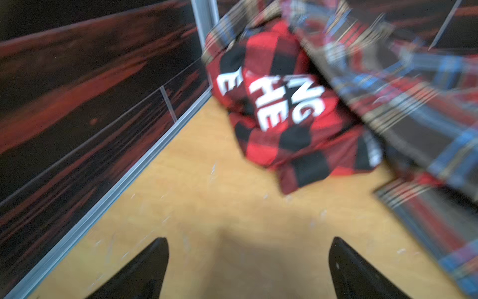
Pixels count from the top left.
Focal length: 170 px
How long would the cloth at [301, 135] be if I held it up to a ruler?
0.200 meters
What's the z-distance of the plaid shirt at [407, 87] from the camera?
0.198 meters
